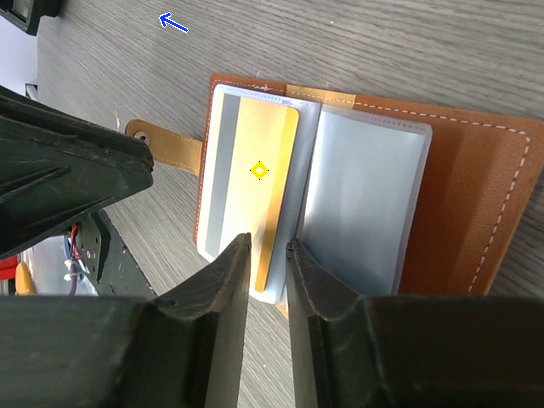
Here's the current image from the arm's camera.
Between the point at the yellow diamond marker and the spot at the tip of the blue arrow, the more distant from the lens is the spot at the tip of the blue arrow.
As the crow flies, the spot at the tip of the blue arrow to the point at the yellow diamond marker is fifteen centimetres.
